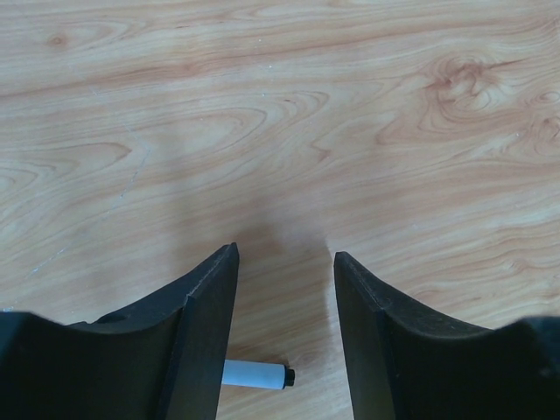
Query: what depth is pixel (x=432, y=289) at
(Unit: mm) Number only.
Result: 170
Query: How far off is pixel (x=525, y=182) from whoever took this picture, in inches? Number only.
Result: 7.2
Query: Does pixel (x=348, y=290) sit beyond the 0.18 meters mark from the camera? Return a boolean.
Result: false
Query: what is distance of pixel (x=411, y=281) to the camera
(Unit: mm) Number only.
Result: 168
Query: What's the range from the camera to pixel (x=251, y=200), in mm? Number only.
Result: 156
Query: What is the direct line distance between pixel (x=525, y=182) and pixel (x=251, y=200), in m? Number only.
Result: 0.148
